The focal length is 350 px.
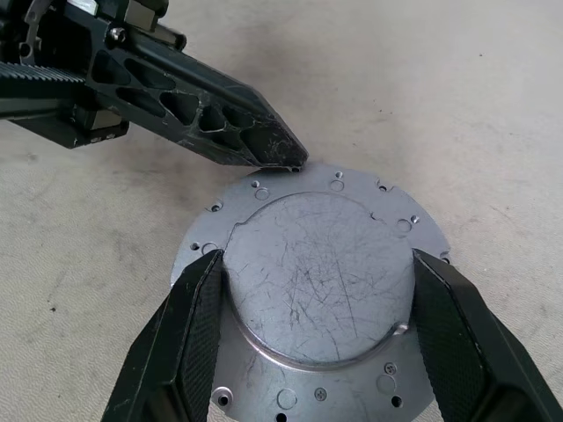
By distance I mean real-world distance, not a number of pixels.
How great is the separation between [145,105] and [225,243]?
52 millimetres

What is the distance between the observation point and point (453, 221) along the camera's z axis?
0.501ft

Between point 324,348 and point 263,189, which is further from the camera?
point 263,189

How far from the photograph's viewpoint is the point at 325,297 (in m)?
0.10

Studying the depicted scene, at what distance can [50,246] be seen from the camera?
14.5 cm

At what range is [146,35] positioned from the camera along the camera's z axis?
0.356ft

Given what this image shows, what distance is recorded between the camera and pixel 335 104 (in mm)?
192

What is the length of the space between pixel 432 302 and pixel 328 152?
0.335 ft

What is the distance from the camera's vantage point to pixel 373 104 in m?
0.19

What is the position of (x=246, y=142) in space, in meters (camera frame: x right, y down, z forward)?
(-0.010, -0.023, 0.118)

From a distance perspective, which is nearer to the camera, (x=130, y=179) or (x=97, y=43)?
(x=97, y=43)

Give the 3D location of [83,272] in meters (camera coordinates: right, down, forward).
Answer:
(-0.078, 0.025, 0.138)

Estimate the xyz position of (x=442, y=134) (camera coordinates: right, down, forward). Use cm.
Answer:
(8.6, -4.0, 18.1)

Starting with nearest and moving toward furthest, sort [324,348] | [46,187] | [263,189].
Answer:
[324,348], [263,189], [46,187]

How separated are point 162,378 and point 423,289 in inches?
2.63

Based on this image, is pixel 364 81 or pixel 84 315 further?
pixel 364 81

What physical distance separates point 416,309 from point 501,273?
0.07 m

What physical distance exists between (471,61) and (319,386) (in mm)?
217

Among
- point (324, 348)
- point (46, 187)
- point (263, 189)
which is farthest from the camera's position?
point (46, 187)

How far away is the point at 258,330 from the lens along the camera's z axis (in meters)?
0.09

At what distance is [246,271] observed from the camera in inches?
3.96

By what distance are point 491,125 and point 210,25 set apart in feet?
0.59

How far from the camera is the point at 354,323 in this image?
9.2 centimetres
